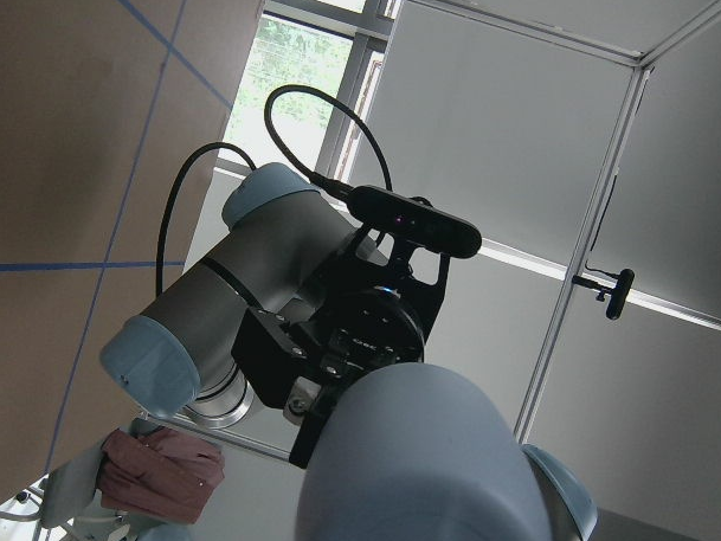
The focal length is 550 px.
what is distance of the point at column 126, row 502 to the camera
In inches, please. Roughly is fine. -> 84
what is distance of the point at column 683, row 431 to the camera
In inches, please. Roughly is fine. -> 91
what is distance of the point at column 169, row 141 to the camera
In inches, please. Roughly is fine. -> 42
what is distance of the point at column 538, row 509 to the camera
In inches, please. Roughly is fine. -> 7
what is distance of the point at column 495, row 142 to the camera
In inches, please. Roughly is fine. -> 91
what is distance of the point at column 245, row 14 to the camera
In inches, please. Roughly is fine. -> 49
